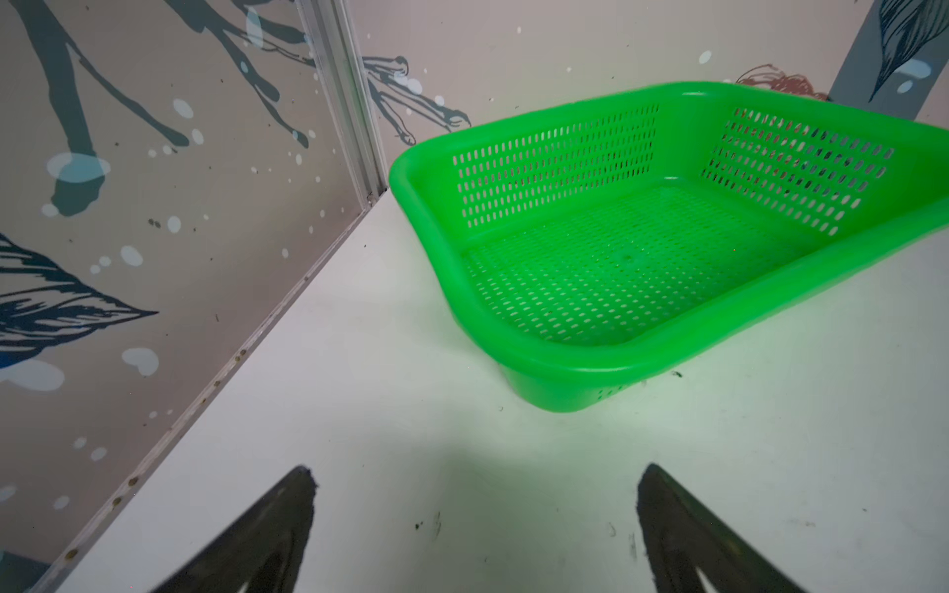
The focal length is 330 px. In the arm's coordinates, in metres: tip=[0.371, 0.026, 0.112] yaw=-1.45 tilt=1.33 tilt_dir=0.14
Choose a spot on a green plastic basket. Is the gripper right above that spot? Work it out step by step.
Green plastic basket: at (624, 223)
Spot straight below the gripper: (484, 577)
Offset right in the picture ≈ 0.159 m
Offset up in the picture ≈ 0.269 m
Picture right, in the arm's axes = (cos(yaw), sin(yaw)) = (cos(-1.45), sin(-1.45)) = (0.121, -0.993)
Picture up, in the arm's axes = (-sin(yaw), cos(yaw)) = (0.993, 0.121)
Move = offset right · picture right + offset up · picture up = 0.159 · (0.121, -0.993) + 0.269 · (0.993, 0.121) = (0.286, -0.125) m
New position = tip + move = (0.371, 0.026) + (0.286, -0.125) = (0.657, -0.099) m
Length of the move = √(0.286² + (-0.125)²) = 0.312 m
Lined up (within 0.02 m)? 0.312 ≥ 0.02, so no
